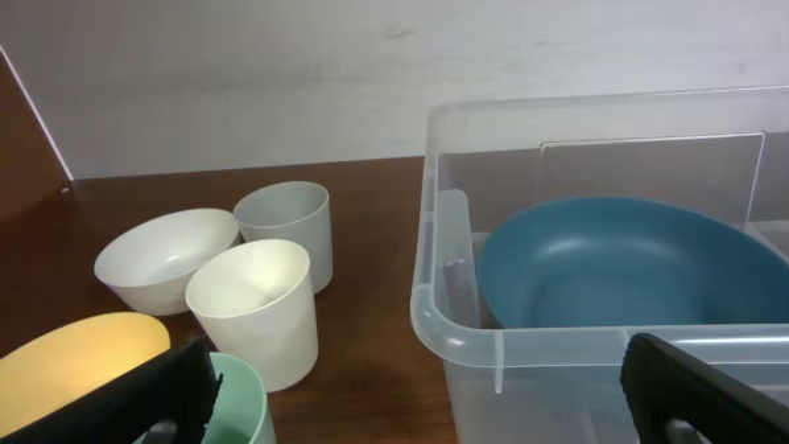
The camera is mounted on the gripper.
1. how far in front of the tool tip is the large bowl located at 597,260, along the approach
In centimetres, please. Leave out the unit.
22.3
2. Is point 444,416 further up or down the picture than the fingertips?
Down
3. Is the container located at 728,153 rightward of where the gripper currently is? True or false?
True
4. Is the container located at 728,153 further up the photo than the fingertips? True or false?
True
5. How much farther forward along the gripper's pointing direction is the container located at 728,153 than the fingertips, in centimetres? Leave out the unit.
28.2
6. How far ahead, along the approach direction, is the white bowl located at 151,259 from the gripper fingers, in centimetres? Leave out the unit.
27.1
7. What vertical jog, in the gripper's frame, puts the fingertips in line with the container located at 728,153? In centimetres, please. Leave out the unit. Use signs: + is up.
-4.9
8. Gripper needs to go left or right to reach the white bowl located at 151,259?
left
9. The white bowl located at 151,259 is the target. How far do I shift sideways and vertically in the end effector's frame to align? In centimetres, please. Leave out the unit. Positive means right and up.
[-26.1, -15.2]
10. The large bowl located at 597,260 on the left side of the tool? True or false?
False
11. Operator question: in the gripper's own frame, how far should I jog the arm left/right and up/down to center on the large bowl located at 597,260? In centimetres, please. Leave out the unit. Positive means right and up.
[14.1, -12.0]
